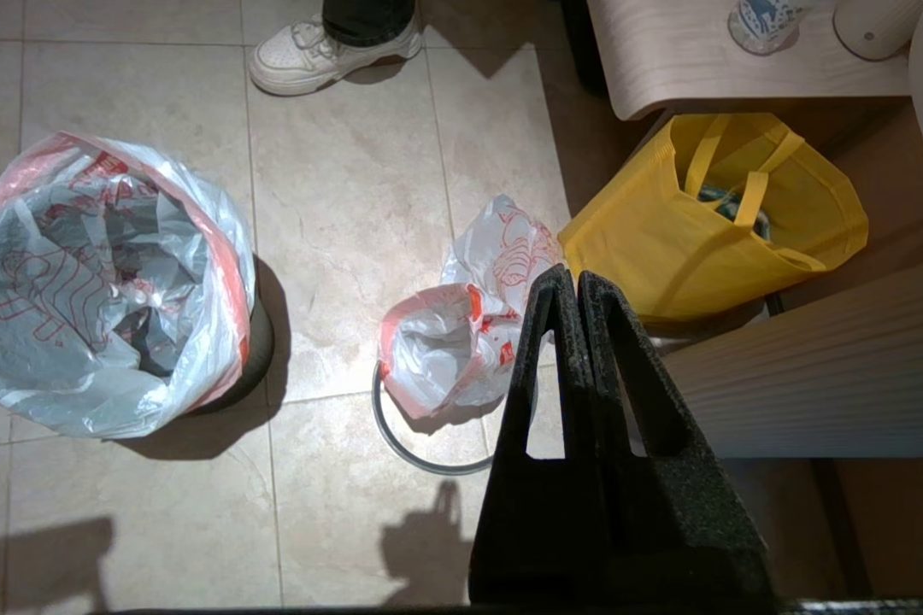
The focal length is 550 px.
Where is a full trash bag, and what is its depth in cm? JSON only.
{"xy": [447, 342], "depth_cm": 76.7}
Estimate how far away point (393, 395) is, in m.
0.839
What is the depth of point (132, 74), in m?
0.847
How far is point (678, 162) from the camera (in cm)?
76.1
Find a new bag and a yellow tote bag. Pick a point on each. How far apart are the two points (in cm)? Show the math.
New bag: pixel (97, 281), depth ≈ 64.2 cm
Yellow tote bag: pixel (713, 222), depth ≈ 62.5 cm
Gap in the image plane ≈ 72.3 cm
Depth gap = 64.2 - 62.5 = 1.7 cm
Distance = √(gap in the image plane² + depth gap²) = √(72.3² + 1.7²) = 72.3 cm
